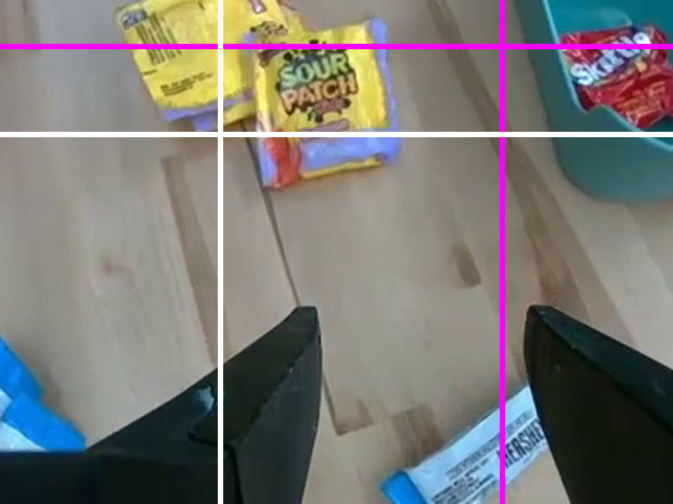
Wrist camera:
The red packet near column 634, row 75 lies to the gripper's right.
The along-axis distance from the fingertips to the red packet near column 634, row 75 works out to 209 millimetres.
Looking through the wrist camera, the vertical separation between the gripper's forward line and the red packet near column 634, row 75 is 35 millimetres up.
